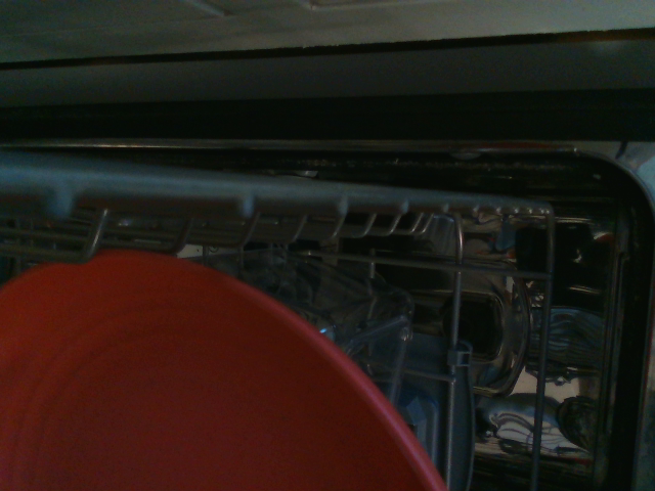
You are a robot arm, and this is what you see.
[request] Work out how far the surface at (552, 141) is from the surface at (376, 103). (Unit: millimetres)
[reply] roughly 97 mm
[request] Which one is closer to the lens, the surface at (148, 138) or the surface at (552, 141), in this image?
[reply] the surface at (552, 141)
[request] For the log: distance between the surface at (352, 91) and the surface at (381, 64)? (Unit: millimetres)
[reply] roughly 23 mm
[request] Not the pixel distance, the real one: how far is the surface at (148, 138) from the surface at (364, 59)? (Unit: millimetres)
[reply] roughly 163 mm
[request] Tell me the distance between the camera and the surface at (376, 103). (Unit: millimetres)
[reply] roughly 350 mm
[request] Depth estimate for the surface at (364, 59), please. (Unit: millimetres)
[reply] roughly 347 mm
